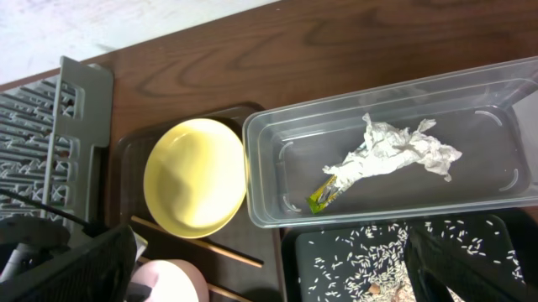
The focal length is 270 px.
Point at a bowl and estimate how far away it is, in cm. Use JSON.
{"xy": [195, 179], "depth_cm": 44.1}
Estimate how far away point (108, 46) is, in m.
0.560
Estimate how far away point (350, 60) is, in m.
0.407
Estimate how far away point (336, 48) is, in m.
0.419
